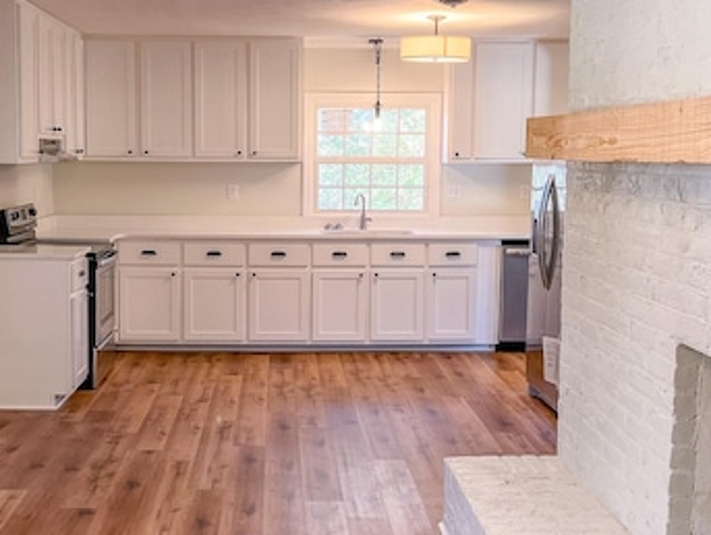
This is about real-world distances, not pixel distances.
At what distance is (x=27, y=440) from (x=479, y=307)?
3.53 meters

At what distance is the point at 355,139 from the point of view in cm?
730

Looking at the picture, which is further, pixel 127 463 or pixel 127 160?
pixel 127 160

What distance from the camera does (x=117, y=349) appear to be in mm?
6783

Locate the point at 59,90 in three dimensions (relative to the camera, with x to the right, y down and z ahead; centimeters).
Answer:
(-197, -118, 592)

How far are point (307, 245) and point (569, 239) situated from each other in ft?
11.1

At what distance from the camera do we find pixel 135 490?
4.00 m

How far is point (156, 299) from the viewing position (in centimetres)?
666

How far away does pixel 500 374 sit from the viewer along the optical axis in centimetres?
630

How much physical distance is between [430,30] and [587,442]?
3.79 metres

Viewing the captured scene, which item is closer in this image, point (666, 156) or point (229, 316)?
point (666, 156)

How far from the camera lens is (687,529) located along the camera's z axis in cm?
263

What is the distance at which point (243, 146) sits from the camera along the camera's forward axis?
6836 mm

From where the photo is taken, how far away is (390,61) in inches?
283

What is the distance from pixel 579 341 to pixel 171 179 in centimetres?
450

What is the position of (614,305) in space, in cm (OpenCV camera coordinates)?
(86, 13, 309)

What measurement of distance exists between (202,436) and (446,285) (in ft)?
8.73

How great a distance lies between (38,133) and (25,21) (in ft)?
2.24

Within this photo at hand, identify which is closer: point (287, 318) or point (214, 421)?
point (214, 421)

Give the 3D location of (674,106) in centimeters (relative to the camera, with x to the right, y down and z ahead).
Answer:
(77, -39, 224)

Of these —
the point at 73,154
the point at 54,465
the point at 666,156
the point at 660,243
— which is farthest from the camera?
the point at 73,154

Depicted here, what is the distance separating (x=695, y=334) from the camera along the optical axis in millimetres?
2502

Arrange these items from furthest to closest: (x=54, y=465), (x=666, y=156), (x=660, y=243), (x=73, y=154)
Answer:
1. (x=73, y=154)
2. (x=54, y=465)
3. (x=660, y=243)
4. (x=666, y=156)
